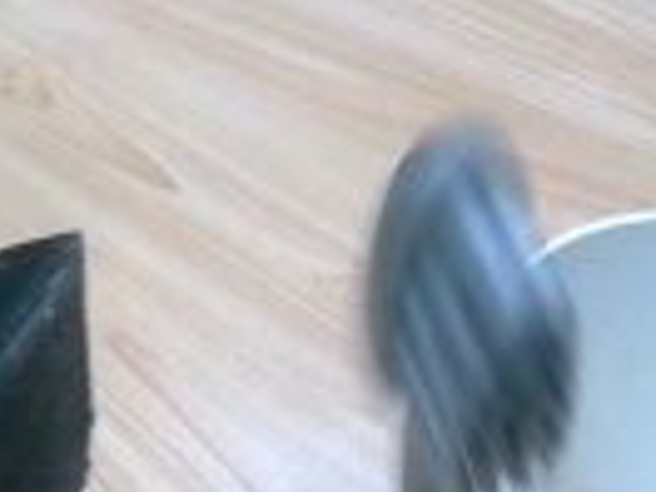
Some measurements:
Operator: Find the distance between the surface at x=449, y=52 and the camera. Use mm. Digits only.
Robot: 401
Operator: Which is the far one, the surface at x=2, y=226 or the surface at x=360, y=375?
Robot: surface at x=2, y=226
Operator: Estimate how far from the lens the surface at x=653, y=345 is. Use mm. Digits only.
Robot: 214
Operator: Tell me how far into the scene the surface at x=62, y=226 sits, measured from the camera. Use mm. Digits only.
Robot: 349
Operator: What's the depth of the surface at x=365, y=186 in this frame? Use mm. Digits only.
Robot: 353
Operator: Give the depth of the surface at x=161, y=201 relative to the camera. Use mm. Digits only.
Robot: 355
